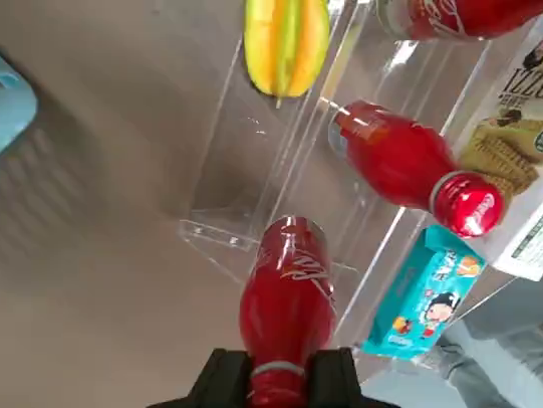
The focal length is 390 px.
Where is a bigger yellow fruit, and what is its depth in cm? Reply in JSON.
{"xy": [285, 30], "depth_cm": 30.5}
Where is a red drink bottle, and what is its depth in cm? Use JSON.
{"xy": [410, 19], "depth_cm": 25.0}
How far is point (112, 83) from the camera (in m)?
0.353
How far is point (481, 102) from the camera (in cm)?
26.1
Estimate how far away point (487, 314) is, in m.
1.036
